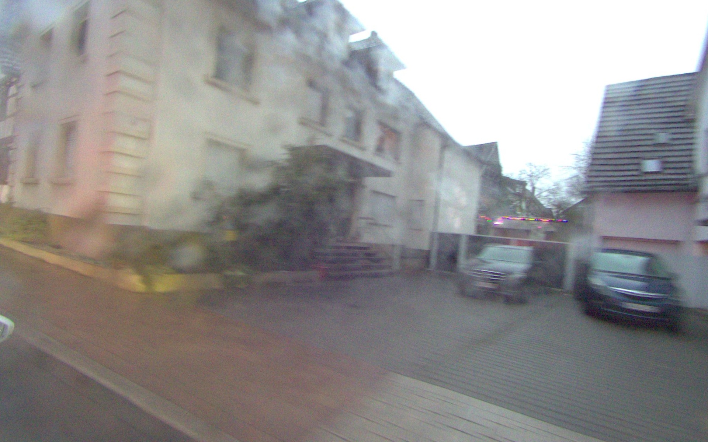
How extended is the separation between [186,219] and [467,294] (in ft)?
23.6

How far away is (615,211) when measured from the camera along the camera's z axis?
13.8m

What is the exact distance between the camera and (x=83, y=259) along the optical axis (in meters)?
7.08

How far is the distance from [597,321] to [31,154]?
15.1 metres

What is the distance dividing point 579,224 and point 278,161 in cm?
1577

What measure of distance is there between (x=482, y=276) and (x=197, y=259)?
6.83m

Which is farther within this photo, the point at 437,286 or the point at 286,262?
the point at 437,286

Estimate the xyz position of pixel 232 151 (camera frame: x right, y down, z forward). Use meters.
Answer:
(-3.17, -1.97, 9.33)

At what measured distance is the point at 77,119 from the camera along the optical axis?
8.17 meters

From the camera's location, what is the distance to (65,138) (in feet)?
29.1

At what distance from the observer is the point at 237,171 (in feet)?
31.2

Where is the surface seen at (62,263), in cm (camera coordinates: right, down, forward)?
(-566, 61, 702)

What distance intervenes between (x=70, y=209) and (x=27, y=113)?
4987 mm

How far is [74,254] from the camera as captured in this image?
7.20 meters

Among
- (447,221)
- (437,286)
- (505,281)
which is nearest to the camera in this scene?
(505,281)

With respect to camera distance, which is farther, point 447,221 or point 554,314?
point 447,221

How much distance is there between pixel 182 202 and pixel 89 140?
86.2 inches

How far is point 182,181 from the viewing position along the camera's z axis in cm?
820

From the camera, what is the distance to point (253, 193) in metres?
8.36

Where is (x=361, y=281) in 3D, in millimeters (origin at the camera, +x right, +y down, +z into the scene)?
(162, 1411, 10519)

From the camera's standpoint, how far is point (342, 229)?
44.4 ft

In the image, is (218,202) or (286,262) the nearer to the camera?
(218,202)

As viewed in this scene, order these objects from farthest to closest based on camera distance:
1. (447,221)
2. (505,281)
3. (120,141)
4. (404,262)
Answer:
(447,221), (404,262), (505,281), (120,141)
